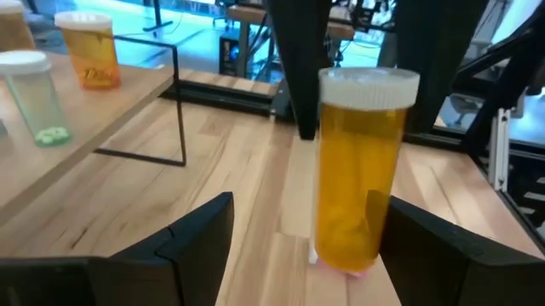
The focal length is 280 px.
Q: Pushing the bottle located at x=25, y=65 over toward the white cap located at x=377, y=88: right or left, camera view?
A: right
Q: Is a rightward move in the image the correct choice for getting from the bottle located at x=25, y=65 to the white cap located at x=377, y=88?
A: yes
